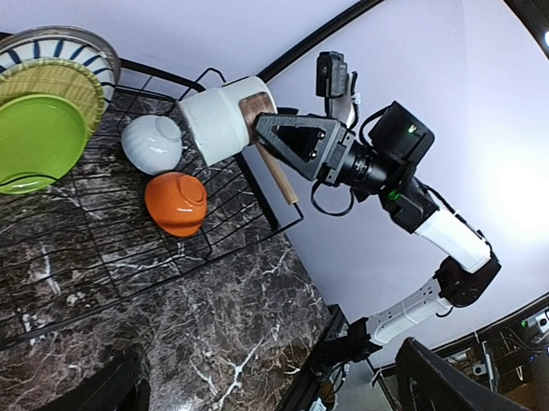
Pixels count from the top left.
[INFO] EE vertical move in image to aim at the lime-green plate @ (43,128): up
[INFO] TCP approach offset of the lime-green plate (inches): 8
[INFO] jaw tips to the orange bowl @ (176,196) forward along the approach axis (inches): 14
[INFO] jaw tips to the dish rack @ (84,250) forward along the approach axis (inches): 9
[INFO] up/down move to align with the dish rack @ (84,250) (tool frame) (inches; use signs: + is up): -4
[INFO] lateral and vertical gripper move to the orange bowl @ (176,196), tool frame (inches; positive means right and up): (-6, -3)
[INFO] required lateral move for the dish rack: left
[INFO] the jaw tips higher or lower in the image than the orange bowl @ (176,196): lower
